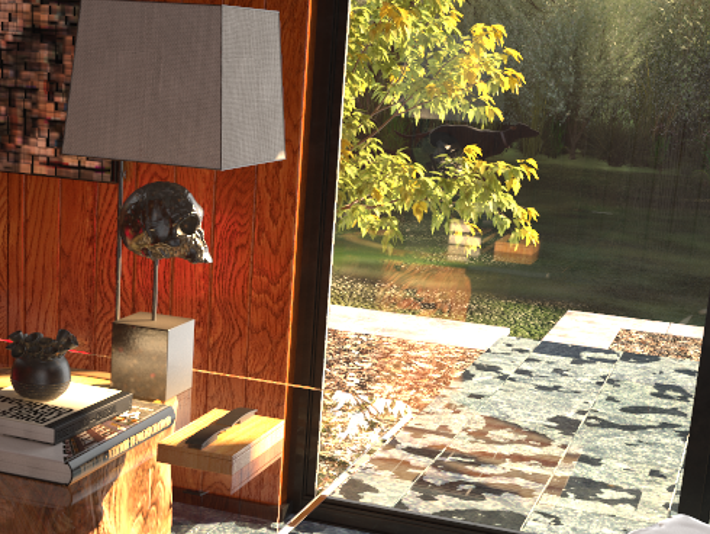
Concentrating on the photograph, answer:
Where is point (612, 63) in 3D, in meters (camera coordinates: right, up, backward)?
(0.62, 0.49, -3.21)

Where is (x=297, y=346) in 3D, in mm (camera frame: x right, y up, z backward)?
(-158, -218, -3545)

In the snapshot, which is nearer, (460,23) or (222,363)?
(460,23)

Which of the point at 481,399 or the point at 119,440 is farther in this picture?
the point at 481,399

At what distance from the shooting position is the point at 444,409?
346cm

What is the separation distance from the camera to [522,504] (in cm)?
343

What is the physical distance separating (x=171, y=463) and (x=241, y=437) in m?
0.13

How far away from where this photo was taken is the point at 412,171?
3398 mm

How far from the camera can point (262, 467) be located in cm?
209

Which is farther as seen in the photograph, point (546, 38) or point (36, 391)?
point (546, 38)

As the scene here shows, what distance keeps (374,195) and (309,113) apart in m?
0.27

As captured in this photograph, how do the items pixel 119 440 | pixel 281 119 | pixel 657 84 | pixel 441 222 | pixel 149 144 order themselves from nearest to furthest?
pixel 119 440
pixel 149 144
pixel 281 119
pixel 657 84
pixel 441 222

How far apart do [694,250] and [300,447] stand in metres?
1.41

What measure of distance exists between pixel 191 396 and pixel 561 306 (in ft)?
3.97

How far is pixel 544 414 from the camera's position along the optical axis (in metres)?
3.38

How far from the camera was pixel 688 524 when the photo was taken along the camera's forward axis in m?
2.22

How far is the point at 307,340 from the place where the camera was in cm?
353

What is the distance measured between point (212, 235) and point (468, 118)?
29.8 inches

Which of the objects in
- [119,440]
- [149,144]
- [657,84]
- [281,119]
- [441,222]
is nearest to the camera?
[119,440]

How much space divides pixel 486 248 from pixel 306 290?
0.51 meters

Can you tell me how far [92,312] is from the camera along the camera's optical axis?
3657 mm

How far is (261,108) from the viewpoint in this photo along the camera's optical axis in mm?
2400

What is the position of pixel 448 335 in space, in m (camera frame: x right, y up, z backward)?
(0.25, -0.18, -3.43)
